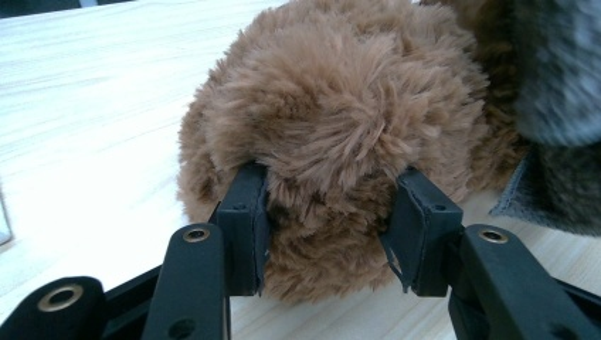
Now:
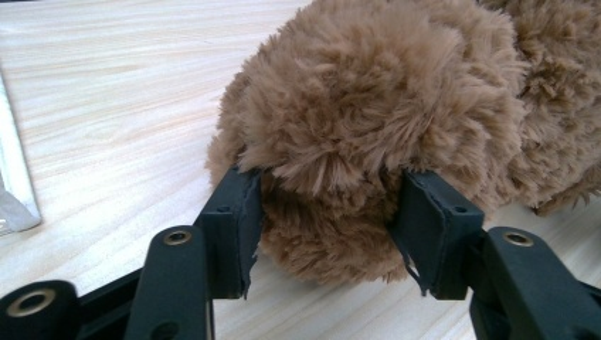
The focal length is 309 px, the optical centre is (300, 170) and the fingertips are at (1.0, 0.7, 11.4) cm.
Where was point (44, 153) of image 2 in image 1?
[16, 170]
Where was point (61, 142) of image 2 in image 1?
[32, 158]
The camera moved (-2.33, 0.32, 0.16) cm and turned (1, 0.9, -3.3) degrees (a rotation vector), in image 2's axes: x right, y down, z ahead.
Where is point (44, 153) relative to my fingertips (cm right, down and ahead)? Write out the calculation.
In image 1: (16, 170)
Lens distortion: small
Without the rotation = (16, 170) rotated by (-1, -0.9, 3.3) degrees = (7, 159)
Parallax in x = 7 - 44 = -37 px
Pixels from centre = 7 - 300 = -293 px
Depth = (focal length · move right - pixels from centre · move ahead) / parallax = (309 · (-2.33) - (-293) · 0.16) / (-37) = (-719.97 - (-46.88)) / (-37) = -673.09 / (-37) = 18.2 cm
Right of the camera ≈ -15.3 cm
Down from the camera ≈ -1.0 cm
From the fingertips = (right, down, depth) - fingertips = (-15.3, -1.0, 18.2) - (1.0, 0.7, 11.4) = (-16.3, -1.7, 6.8) cm
Between the fingers? no
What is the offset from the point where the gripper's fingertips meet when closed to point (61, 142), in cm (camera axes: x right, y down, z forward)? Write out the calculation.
In image 1: (32, 158)
Lens distortion: small
Without the rotation = (32, 158) rotated by (-1, -0.9, 3.3) degrees = (25, 148)
Parallax in x = 25 - 61 = -36 px
Pixels from centre = 25 - 300 = -275 px
Depth = (focal length · move right - pixels from centre · move ahead) / parallax = (309 · (-2.33) - (-275) · 0.16) / (-36) = (-719.97 - (-44)) / (-36) = -675.97 / (-36) = 18.8 cm
Right of the camera ≈ -14.7 cm
Down from the camera ≈ -1.7 cm
From the fingertips = (right, down, depth) - fingertips = (-14.7, -1.7, 18.8) - (1.0, 0.7, 11.4) = (-15.7, -2.4, 7.4) cm
Between the fingers? no
